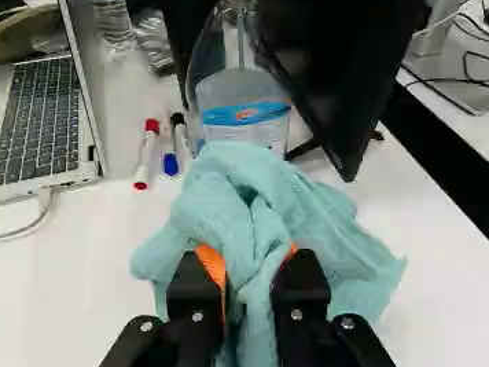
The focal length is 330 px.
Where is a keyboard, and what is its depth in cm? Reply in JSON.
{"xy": [36, 147], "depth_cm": 43.4}
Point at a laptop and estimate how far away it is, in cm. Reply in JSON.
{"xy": [14, 127], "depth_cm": 45.9}
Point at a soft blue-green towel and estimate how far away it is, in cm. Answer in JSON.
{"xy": [246, 205], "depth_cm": 15.3}
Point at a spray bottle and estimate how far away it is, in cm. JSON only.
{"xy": [238, 102], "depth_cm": 32.3}
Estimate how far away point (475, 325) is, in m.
0.31
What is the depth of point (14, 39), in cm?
53.2
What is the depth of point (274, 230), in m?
0.14
